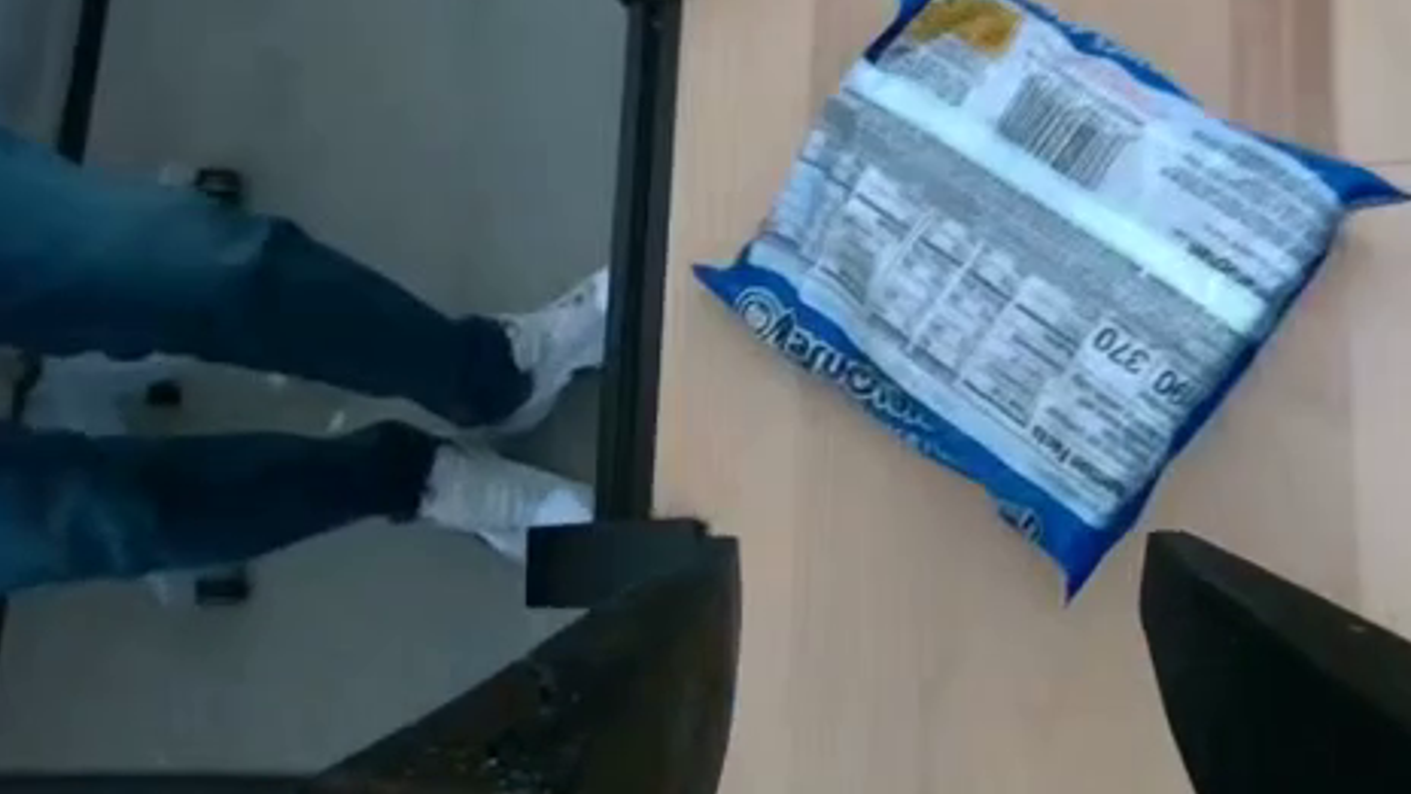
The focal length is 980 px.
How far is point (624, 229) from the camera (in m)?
0.312
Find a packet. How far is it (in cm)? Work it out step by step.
Location: (1032, 260)
Opposite edges: (848, 70), (1229, 387)
Size in the image = √((1229 - 848)² + (387 - 70)²) = 496 px
Physical size ≈ 12.6 cm
Depth = focal length · physical size / size in the image = 980 · 12.6 / 496 = 24.9 cm
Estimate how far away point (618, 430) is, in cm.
30.2
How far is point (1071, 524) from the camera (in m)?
0.225
